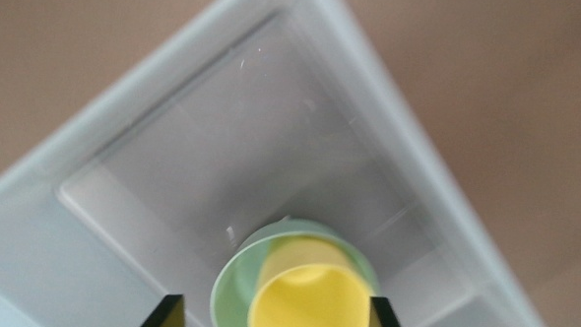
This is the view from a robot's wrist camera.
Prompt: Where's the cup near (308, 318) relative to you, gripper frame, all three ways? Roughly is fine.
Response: Right by 2 cm; down by 5 cm; forward by 9 cm

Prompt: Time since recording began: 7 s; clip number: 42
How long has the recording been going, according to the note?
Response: The recording has been going for 7 seconds.

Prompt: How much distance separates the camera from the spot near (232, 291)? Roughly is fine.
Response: Around 27 cm

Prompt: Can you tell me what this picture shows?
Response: A yellow cup sits inside or over a pale green cup in a translucent plastic bin on a brown surface, with dark gripper tips at the bottom edge.

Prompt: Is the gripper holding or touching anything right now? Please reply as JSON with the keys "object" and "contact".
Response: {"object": "yellow cup", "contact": "appears to be between the gripper's fingers"}

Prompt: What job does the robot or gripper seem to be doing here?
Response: It seems to be stacking or unstacking cups in a plastic bin.

